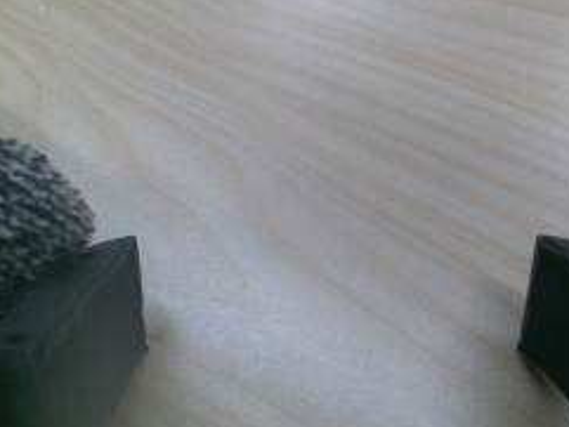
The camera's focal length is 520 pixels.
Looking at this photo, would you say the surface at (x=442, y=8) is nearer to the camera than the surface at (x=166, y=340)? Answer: nope
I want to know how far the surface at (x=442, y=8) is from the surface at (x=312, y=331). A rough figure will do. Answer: 11 cm
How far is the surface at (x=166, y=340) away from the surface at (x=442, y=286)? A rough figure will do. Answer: 6 cm
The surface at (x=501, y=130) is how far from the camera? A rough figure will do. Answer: 13 cm
